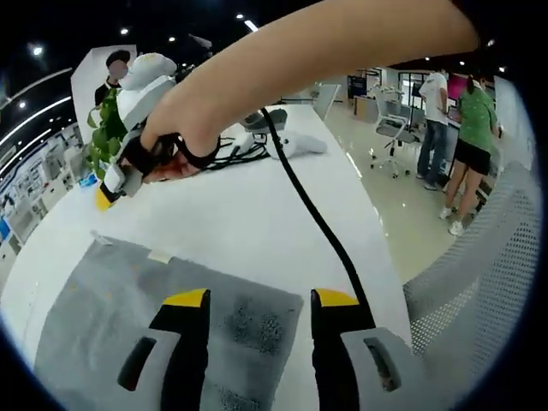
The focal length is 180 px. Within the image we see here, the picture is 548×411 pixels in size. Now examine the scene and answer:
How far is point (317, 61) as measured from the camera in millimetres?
69

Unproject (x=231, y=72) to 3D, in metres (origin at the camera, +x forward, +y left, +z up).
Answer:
(0.079, 0.020, 0.076)

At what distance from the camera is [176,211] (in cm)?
26.0

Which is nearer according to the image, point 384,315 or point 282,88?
point 282,88

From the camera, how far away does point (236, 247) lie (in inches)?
7.80

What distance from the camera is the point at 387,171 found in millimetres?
2039

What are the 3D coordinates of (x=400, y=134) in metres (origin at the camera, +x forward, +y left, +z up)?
(1.626, -1.587, 0.878)

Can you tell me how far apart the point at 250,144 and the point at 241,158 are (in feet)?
0.195

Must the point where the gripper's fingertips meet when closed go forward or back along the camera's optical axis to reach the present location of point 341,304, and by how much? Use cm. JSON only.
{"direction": "back", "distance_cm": 3.9}

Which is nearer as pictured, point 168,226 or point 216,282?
point 216,282

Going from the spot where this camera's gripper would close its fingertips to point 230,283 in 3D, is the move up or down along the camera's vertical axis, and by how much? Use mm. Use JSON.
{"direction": "down", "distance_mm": 22}

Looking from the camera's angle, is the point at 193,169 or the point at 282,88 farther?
the point at 193,169

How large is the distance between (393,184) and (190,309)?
233.8cm

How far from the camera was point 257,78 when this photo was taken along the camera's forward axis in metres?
0.080

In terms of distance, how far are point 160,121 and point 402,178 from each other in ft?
8.464

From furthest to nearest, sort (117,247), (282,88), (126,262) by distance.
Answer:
1. (117,247)
2. (126,262)
3. (282,88)

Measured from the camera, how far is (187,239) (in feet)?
0.692

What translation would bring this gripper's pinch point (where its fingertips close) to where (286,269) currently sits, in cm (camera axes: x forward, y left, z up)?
(4.6, -2.0, -0.9)

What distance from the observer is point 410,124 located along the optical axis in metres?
3.653

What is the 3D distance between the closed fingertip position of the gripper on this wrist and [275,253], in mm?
64

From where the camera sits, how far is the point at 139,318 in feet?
0.396

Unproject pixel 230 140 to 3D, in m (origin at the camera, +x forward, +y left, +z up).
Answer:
(0.530, 0.117, 0.208)

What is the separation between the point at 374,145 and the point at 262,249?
3.369m

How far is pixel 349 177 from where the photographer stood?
0.996ft

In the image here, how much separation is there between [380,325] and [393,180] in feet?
7.684

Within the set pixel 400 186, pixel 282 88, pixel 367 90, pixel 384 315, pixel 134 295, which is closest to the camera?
pixel 282 88

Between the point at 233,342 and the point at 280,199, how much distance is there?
0.652ft
